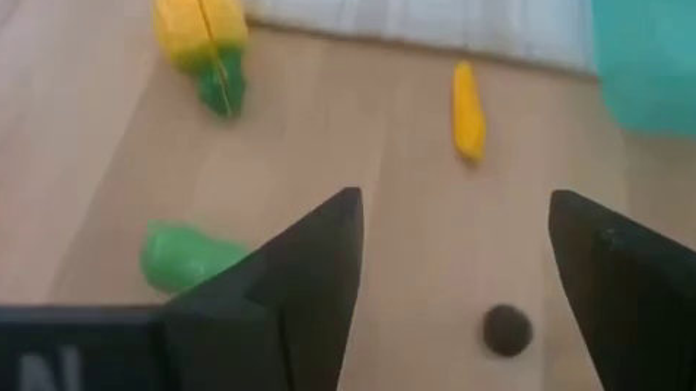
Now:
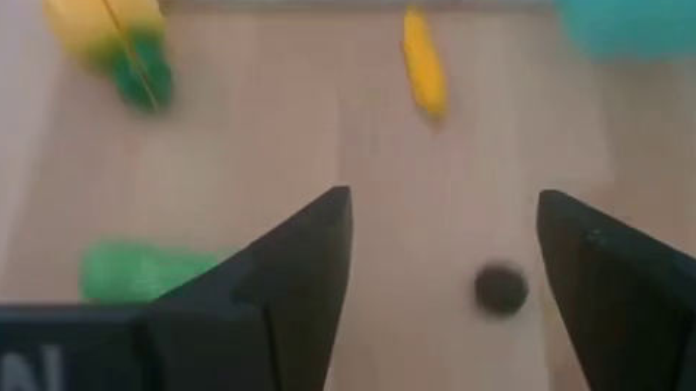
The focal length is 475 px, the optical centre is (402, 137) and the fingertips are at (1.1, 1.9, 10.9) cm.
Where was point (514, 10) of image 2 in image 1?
[560, 76]
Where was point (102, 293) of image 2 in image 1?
[156, 273]
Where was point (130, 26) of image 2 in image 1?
[220, 42]
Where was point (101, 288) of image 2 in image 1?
[157, 266]
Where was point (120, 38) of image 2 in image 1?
[210, 51]
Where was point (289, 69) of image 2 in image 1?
[348, 97]
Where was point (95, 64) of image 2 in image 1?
[185, 70]
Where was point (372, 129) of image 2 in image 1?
[412, 161]
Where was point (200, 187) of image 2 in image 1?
[254, 189]
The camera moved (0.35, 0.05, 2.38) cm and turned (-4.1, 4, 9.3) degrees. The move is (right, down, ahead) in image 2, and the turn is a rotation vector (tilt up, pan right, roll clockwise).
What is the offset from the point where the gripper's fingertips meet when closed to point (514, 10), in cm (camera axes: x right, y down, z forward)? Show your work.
Same point in image 1: (560, 76)
Lens distortion: small
With the camera's turn undone = (560, 76) rotated by (4.1, -4, -9.3) degrees = (511, 21)
Parallax in y = 21 - 10 = 11 px
Pixels from centre = 21 - 137 = -116 px
Depth = (focal length * move down - pixels from centre * move ahead) / parallax = (475 * 0.05 - (-116) * 2.38) / 11 = (23.75 - (-276.08)) / 11 = 299.83 / 11 = 27.3 cm
Right of the camera = (x - centre x) * depth / focal length = (514 - 402) * 27.3 / 475 = 6.4 cm
Down from the camera = (y - centre y) * depth / focal length = (10 - 137) * 27.3 / 475 = -7.3 cm
Offset = (right, down, depth) - fingertips = (6.4, -7.3, 27.3) - (1.1, 1.9, 10.9) = (5.3, -9.2, 16.4) cm
Would the fingertips close on that exact spot? no
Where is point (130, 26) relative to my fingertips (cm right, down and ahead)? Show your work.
Same point in image 1: (220, 42)
Lens distortion: small, but the point shifts too little to triangulate reliably
Depth: about 21.2 cm
Right of the camera = (x - centre x) * depth / focal length = (130 - 402) * 21.2 / 475 = -12.1 cm
Down from the camera = (y - centre y) * depth / focal length = (26 - 137) * 21.2 / 475 = -5.0 cm
Offset = (right, down, depth) - fingertips = (-12.1, -5.0, 21.2) - (1.1, 1.9, 10.9) = (-13.2, -6.9, 10.3) cm
Would the fingertips close on that exact spot? no
